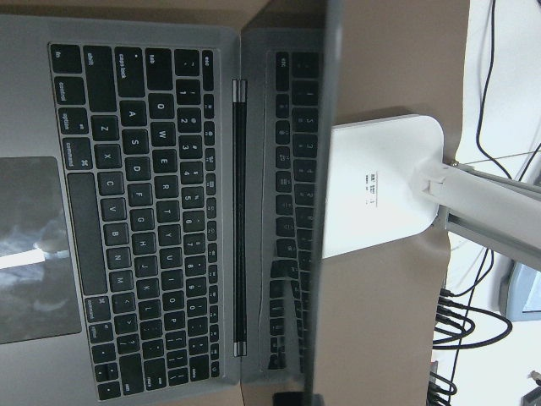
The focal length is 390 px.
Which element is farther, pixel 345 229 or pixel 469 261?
pixel 469 261

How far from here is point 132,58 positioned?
269 millimetres

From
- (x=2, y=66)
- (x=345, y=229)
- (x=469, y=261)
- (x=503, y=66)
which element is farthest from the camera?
(x=469, y=261)

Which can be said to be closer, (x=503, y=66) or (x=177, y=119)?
(x=177, y=119)

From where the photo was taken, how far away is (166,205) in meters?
0.306

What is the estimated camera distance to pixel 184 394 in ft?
1.189

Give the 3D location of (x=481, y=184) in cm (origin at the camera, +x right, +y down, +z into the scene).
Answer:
(16.6, -1.6, 30.9)

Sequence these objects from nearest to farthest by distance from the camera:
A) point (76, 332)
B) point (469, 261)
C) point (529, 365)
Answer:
point (76, 332) < point (469, 261) < point (529, 365)

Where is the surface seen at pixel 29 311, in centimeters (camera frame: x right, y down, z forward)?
(-17.8, 7.9, 28.9)

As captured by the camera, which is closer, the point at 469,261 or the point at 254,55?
the point at 254,55

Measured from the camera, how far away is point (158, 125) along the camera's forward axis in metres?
0.287

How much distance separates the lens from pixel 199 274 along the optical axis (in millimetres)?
333

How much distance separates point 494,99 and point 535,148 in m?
0.133

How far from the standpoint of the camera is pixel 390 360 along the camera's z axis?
1.528 feet

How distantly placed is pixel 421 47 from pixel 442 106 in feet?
0.205

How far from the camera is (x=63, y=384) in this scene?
314 millimetres

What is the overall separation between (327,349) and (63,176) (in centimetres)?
30.8

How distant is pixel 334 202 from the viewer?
1.139 ft

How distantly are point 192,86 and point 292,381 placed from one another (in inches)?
8.23

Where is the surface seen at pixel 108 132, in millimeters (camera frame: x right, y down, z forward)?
(-114, -51, 275)

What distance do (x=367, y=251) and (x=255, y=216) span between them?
0.137 metres

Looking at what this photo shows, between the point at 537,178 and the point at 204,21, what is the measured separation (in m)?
0.605

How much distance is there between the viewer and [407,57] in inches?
13.93
